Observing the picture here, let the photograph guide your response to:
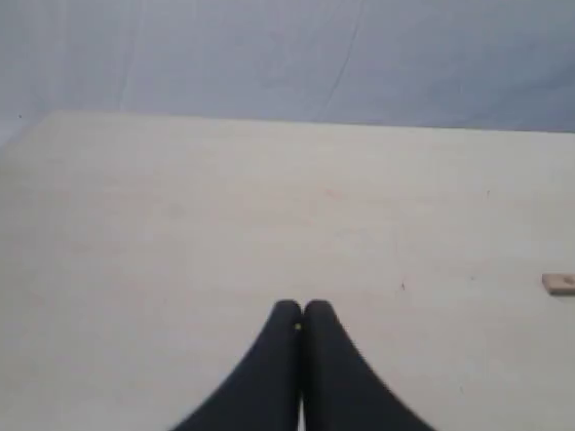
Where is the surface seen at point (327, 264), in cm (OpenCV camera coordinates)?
(3.4, 4.2, 43.5)

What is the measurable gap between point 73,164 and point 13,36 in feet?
1.054

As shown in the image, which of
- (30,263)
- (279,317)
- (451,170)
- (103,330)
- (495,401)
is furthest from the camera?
(451,170)

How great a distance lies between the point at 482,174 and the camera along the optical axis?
56.2 centimetres

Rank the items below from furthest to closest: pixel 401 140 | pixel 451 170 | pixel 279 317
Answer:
1. pixel 401 140
2. pixel 451 170
3. pixel 279 317

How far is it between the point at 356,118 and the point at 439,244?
1.283ft

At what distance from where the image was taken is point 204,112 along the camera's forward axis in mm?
824

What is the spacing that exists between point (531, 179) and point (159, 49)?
566 millimetres

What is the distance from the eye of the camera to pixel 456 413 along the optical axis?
0.314 meters

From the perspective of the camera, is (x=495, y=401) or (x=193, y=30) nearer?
(x=495, y=401)

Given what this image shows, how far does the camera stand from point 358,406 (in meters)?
0.075

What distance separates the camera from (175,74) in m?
0.801

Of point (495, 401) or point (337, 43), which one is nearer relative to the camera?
point (495, 401)

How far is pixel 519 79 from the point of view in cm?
73.7

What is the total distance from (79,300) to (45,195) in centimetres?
18.5

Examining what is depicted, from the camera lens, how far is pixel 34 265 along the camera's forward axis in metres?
0.441

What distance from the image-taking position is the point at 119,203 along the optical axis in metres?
0.523

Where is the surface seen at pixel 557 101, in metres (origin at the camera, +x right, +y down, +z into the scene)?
(0.399, -0.169, 0.741)

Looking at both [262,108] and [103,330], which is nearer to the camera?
[103,330]

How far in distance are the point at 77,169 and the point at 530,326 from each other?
48.9 cm

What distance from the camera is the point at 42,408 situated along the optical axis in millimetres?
321

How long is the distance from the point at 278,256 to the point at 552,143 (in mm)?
403

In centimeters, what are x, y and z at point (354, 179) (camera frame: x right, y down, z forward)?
(7.5, -4.0, 55.7)
